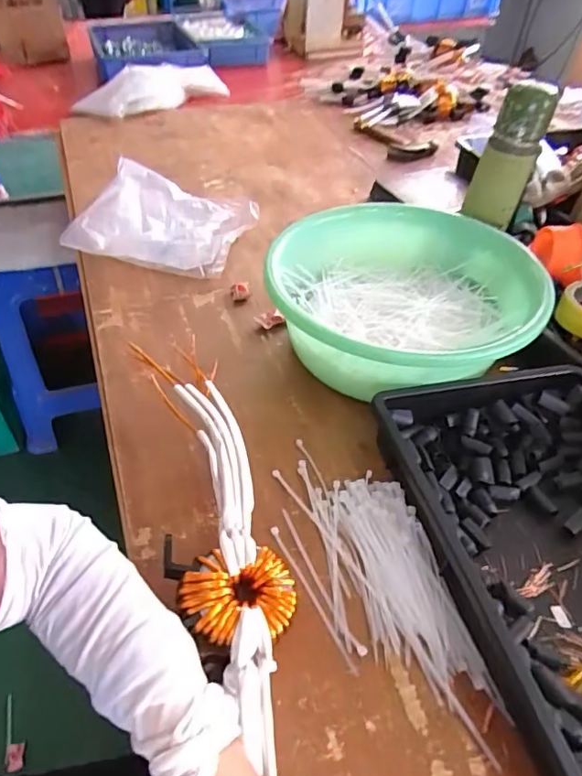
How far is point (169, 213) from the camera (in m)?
0.762
